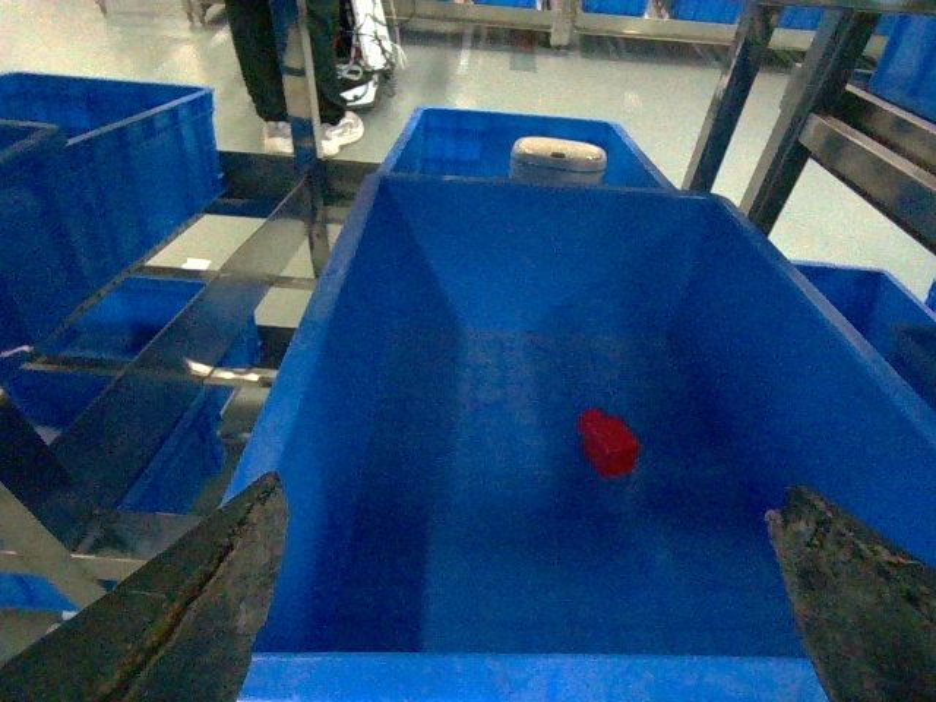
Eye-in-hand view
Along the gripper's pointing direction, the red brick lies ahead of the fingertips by 12.2 inches.
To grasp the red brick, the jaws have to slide right.
